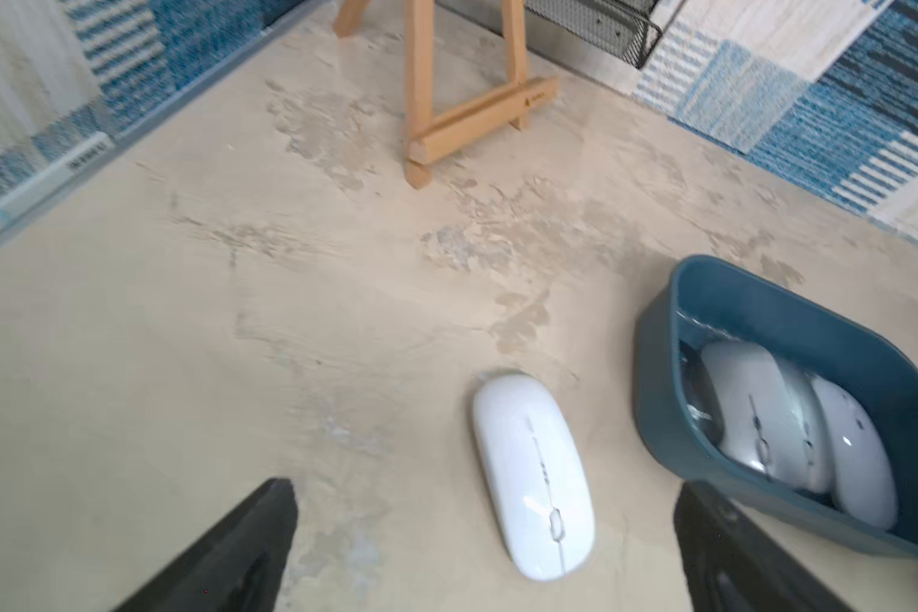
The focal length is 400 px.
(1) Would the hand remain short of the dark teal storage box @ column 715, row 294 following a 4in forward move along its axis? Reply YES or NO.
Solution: YES
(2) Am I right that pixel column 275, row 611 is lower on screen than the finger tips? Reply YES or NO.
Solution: YES
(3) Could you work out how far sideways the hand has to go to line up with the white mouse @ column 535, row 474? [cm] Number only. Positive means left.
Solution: -2.6
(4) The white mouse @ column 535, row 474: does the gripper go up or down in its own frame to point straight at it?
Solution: down
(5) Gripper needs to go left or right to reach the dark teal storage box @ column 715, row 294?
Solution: right
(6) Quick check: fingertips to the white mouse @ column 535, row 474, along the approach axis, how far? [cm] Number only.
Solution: 9.6
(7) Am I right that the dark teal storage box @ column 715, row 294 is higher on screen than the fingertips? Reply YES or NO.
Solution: YES
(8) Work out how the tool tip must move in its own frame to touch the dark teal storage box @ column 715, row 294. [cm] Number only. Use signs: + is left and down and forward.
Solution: (-19.2, 8.3, 23.4)
